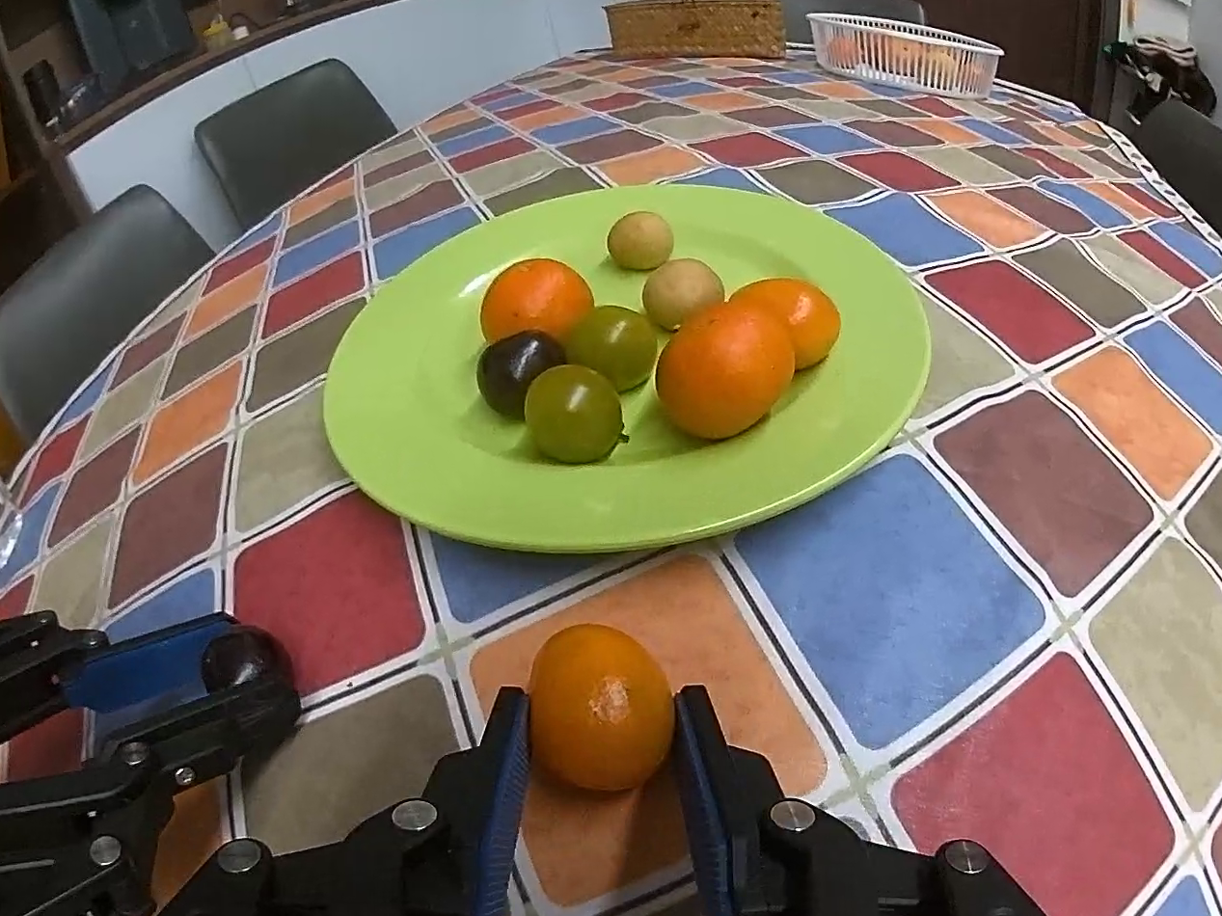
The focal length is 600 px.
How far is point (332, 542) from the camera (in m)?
0.178
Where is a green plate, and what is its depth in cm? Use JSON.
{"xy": [407, 419], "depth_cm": 18.6}
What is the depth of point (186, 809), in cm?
12.9
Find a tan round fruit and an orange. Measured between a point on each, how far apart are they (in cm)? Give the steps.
Tan round fruit: pixel (642, 237), depth ~ 21.9 cm
Orange: pixel (600, 698), depth ~ 10.6 cm
Offset in the image plane ~ 15.3 cm
Depth offset = 21.9 - 10.6 = 11.3 cm
Distance = sqrt(offset in the image plane**2 + depth offset**2) = sqrt(15.3**2 + 11.3**2) = 19.0 cm
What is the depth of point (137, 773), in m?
0.087
